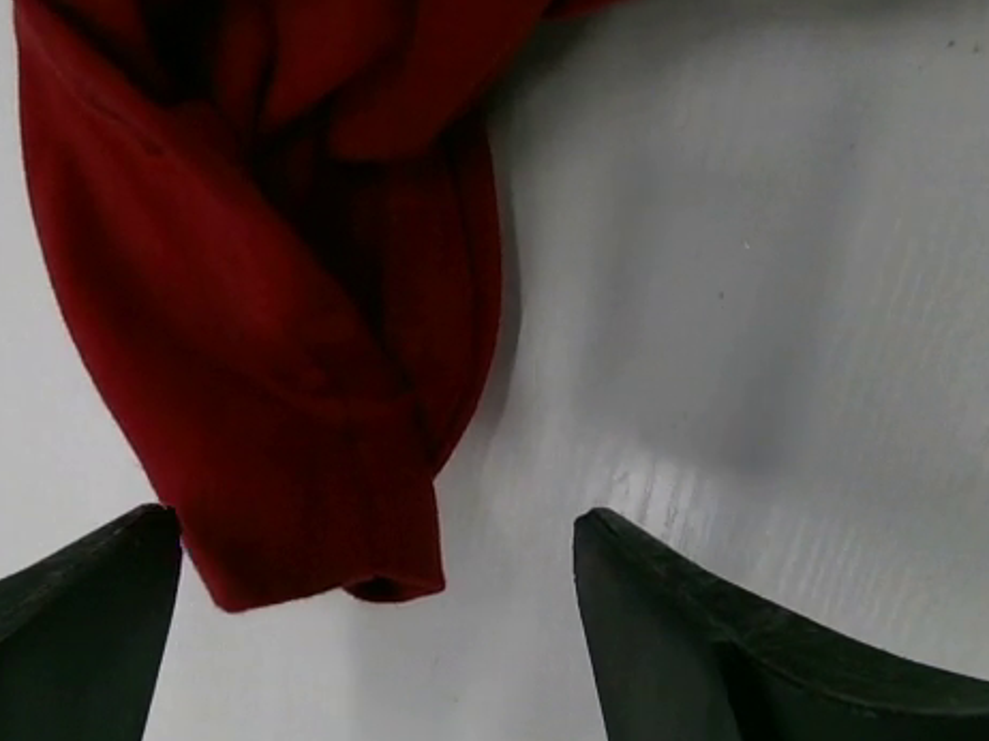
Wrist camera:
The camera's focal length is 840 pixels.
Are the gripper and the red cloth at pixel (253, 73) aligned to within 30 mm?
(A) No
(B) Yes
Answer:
(A)
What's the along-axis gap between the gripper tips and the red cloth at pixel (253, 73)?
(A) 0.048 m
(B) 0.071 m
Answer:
(A)
